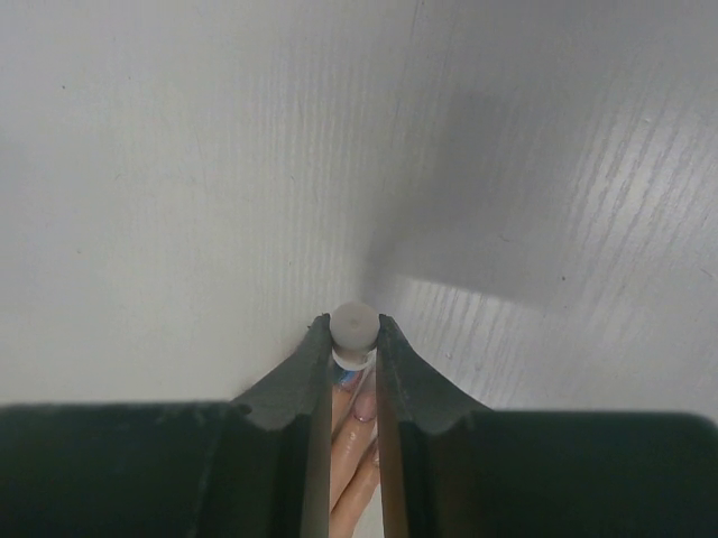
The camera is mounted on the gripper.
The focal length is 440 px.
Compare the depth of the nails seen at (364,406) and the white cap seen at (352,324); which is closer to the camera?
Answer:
The nearer one is the white cap.
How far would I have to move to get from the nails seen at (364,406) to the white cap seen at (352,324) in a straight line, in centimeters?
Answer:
Best guess: 7.1 centimetres.
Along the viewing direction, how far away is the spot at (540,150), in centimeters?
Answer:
Around 13.5 centimetres.
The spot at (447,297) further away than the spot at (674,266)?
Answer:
yes
